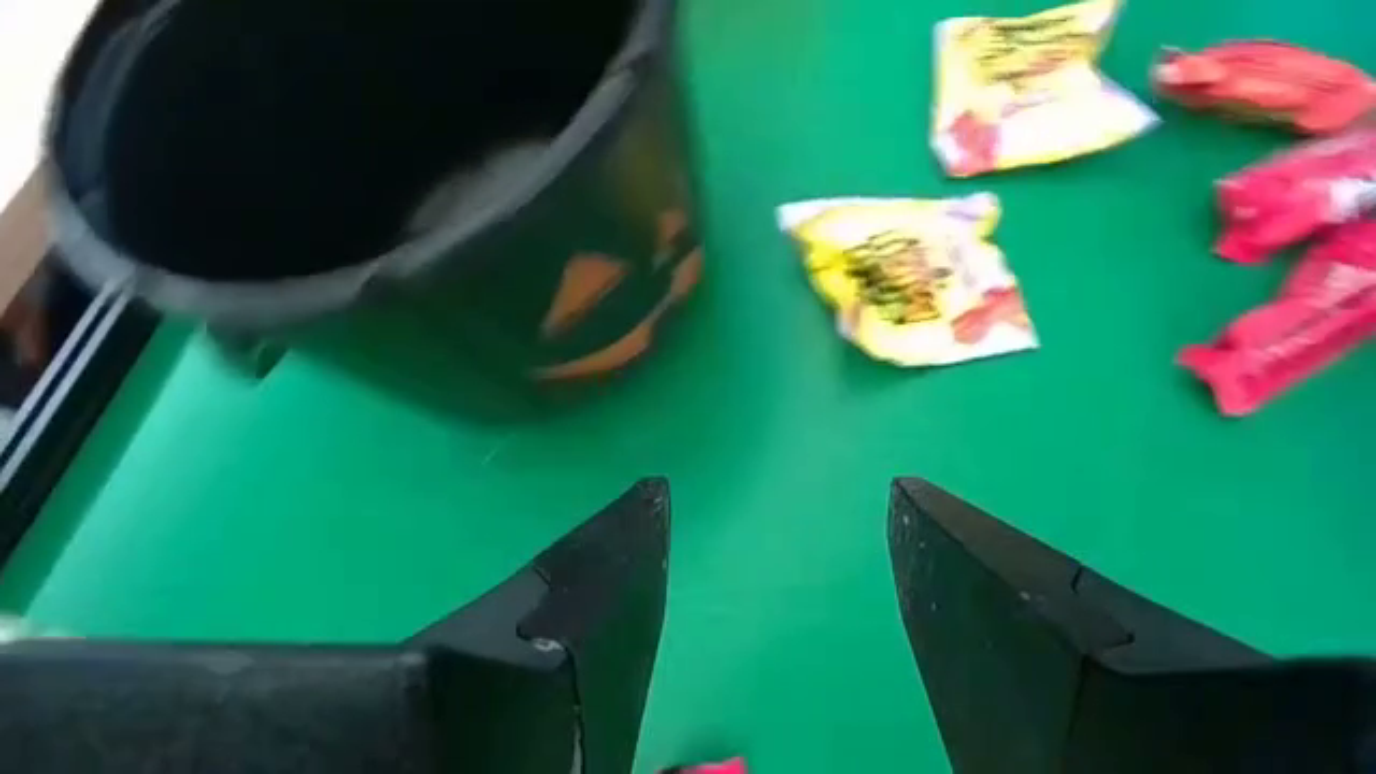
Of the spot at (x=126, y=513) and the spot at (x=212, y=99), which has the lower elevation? The spot at (x=126, y=513).
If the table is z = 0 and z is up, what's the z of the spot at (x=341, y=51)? 8.1cm.
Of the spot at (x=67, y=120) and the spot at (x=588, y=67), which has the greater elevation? The spot at (x=67, y=120).
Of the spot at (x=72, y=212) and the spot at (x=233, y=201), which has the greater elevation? The spot at (x=72, y=212).
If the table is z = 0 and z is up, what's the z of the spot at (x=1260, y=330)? 1.6cm.
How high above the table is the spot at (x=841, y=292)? 1.5cm.
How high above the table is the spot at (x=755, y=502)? 0.0cm.
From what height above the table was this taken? 24.1cm.
